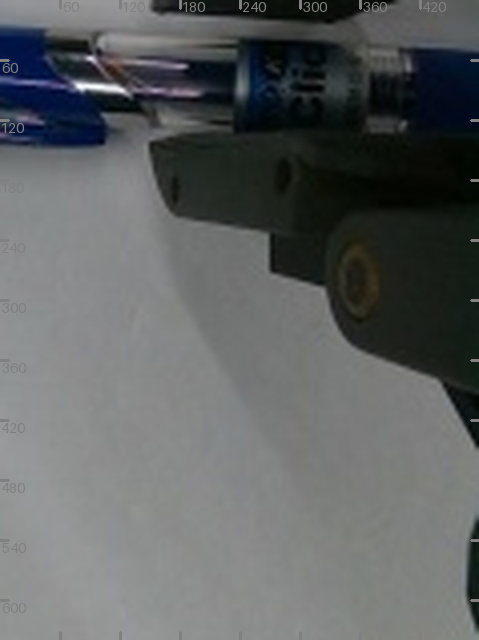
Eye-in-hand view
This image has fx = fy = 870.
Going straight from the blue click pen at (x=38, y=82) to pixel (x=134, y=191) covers 0.8 inches.
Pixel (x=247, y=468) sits 4.5 inches from the camera.
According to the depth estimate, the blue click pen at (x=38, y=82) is 3.6 inches from the camera.
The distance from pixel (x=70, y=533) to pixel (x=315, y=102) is 2.5 inches.
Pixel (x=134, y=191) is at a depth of 4.3 inches.
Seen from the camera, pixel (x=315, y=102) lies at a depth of 3.4 inches.
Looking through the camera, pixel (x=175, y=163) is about 3.6 inches away.
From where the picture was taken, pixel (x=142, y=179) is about 4.3 inches away.
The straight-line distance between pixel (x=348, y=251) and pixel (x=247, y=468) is 1.9 inches.
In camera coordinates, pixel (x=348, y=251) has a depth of 2.8 inches.
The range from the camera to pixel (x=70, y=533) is 4.5 inches.
